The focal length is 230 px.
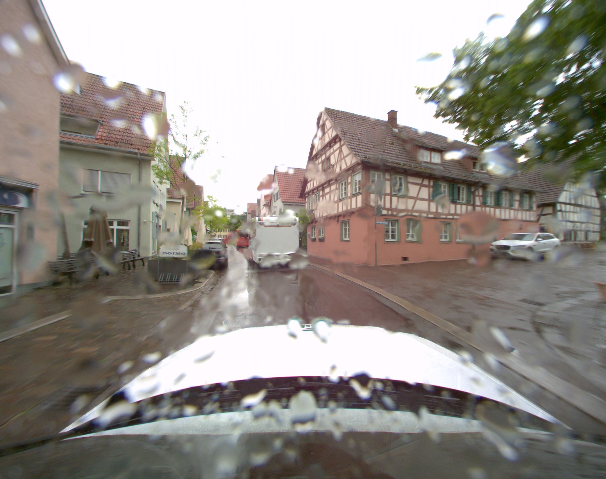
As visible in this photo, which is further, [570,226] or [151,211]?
[570,226]

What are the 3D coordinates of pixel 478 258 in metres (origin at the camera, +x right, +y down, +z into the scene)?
(11.09, 1.27, 14.67)

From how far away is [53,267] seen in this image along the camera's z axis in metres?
6.90

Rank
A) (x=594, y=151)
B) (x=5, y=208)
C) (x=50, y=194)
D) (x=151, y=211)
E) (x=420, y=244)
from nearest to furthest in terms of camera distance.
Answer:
(x=594, y=151)
(x=5, y=208)
(x=50, y=194)
(x=420, y=244)
(x=151, y=211)

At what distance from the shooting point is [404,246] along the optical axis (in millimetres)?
12446

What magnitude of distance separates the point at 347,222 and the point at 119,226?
13707 mm

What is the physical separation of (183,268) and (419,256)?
39.9ft

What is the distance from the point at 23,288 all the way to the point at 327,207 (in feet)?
45.8

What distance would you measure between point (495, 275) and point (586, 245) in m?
23.7

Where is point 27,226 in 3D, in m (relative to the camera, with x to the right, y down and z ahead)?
(-7.73, -0.32, 6.25)

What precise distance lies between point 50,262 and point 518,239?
22.4 metres

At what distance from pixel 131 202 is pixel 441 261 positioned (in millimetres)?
18925

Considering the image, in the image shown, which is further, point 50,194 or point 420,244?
point 420,244

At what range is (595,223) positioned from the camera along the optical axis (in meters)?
23.1

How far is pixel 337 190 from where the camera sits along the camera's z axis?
14916 mm

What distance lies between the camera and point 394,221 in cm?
1316

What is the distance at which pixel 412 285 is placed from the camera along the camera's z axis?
699 cm

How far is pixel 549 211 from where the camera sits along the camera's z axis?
20202 millimetres

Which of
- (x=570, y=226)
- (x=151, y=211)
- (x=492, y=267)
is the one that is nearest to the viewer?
(x=492, y=267)

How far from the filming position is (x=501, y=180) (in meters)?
16.8

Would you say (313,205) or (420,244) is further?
(313,205)

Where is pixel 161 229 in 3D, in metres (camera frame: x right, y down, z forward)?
(-12.31, -0.72, 19.19)

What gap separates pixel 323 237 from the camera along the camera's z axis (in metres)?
17.0
